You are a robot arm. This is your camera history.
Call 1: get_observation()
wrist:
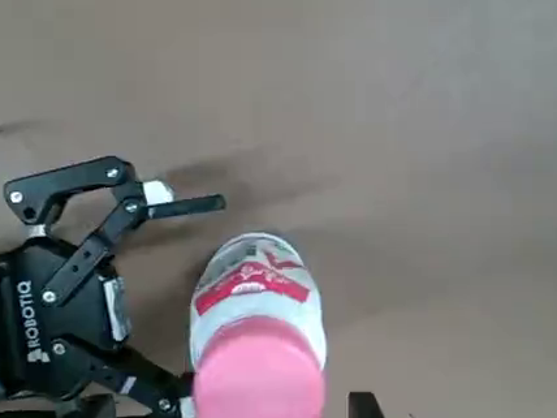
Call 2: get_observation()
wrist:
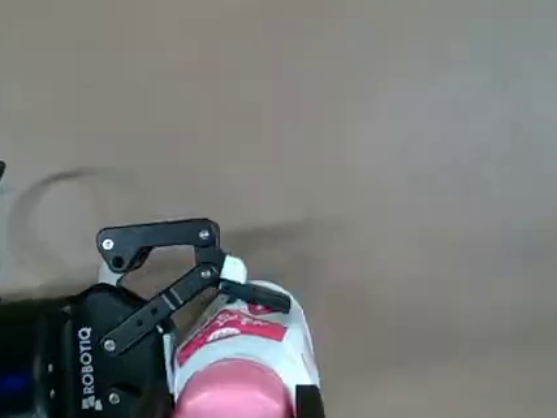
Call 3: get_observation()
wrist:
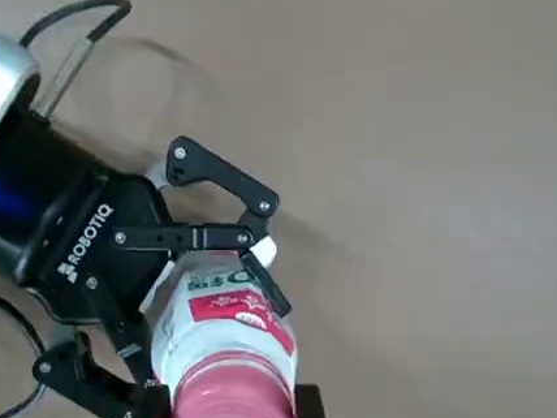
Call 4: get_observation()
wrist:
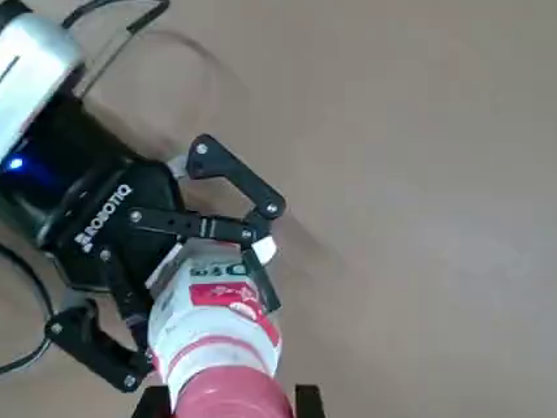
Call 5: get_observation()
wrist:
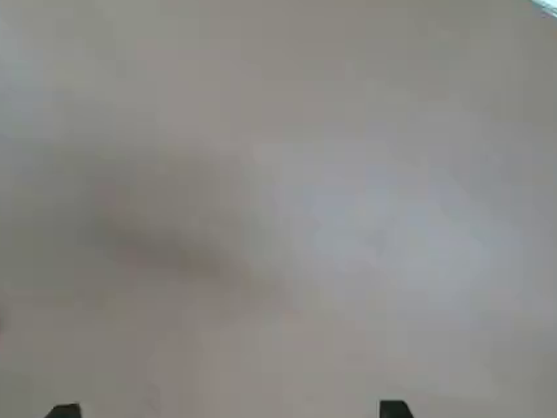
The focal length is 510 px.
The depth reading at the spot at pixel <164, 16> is 38 cm.
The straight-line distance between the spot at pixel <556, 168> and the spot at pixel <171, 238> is 30 cm.
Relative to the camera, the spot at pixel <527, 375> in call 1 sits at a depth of 35 cm.
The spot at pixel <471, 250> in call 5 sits 39 cm from the camera.
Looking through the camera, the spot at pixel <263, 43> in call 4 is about 37 cm away.
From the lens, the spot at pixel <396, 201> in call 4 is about 37 cm away.
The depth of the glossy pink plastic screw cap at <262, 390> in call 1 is 14 cm.
